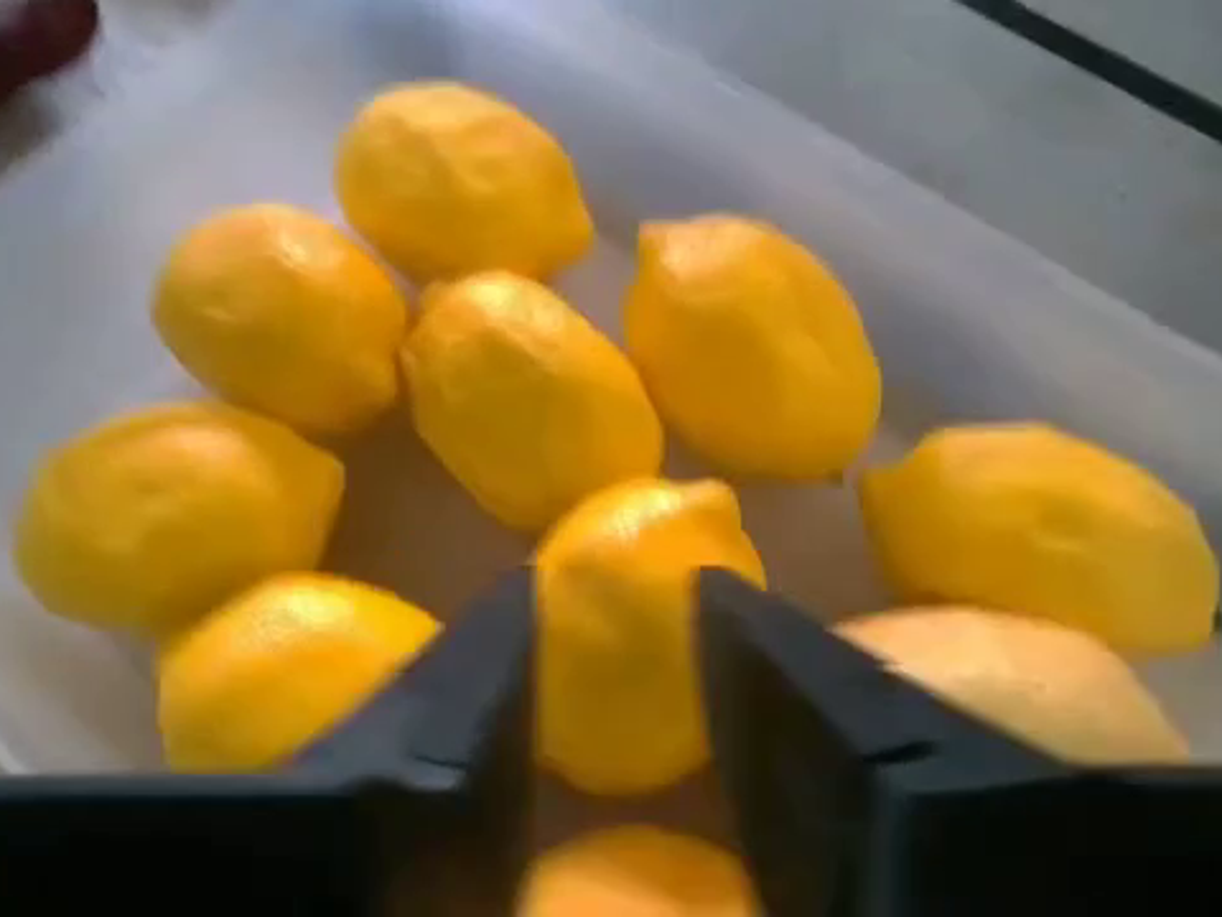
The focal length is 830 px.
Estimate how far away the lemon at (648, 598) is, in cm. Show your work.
Actual span ≈ 5.7 cm
Endpoints: (645, 479), (653, 790)
Apparent span = √((653 - 645)² + (790 - 479)²) = 311 px
Distance = focal length · actual span / apparent span = 830 · 5.7 / 311 = 15.2 cm
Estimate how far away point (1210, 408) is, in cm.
15.7
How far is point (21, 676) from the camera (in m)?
0.197
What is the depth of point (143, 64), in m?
0.267
